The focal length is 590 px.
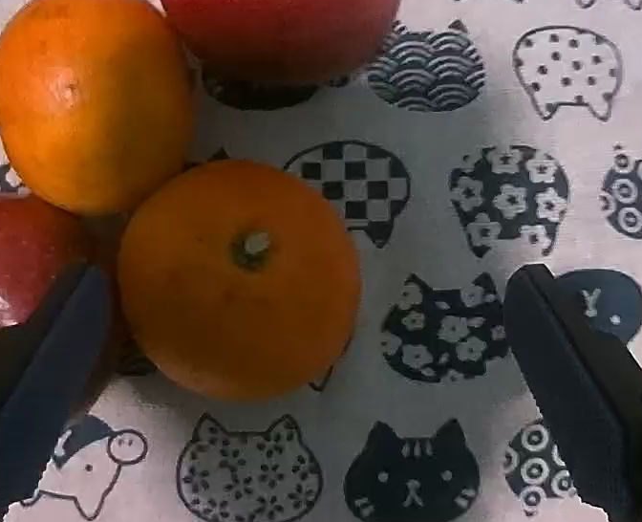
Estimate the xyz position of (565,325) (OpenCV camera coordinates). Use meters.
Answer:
(0.042, 0.013, 0.096)

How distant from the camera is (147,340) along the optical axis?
139 millimetres

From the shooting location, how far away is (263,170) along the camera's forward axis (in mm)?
146

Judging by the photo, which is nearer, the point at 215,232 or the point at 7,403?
the point at 7,403

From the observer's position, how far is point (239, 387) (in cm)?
14.1

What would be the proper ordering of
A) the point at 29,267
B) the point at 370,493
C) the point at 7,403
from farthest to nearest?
the point at 370,493 > the point at 29,267 > the point at 7,403

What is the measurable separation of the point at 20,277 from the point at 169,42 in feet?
0.23

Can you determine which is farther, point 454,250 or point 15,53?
point 454,250

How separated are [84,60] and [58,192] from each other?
3.5 cm

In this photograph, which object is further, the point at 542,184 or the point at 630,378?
the point at 542,184

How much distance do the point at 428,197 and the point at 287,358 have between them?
0.08m

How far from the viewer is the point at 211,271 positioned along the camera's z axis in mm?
130

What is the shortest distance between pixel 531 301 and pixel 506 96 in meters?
0.10

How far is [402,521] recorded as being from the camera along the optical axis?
0.17 metres

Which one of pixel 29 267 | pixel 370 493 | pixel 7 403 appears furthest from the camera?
pixel 370 493

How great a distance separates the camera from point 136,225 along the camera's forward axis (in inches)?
5.52

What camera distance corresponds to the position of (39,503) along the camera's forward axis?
164 mm

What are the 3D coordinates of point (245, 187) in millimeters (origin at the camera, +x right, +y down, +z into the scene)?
(-18, -17, 140)

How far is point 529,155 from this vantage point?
0.19m

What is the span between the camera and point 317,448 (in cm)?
17.4

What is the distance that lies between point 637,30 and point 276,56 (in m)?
0.14

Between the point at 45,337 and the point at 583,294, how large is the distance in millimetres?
158

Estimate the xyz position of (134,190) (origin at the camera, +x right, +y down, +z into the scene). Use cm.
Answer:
(-4.8, -1.7, 14.7)
